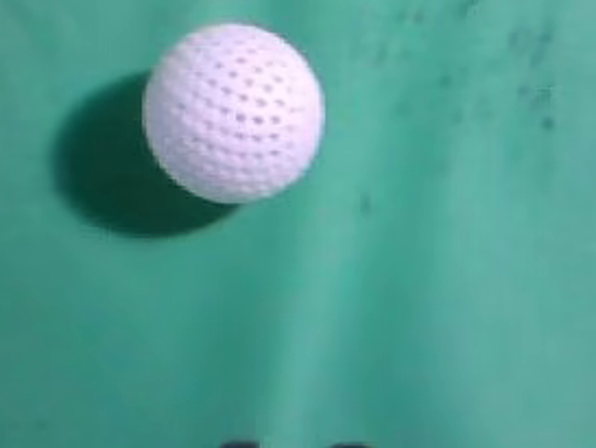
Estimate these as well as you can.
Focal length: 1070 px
The dimpled white ball has a width of 3.9 cm.
The distance from the camera to the dimpled white ball is 22.4 cm.
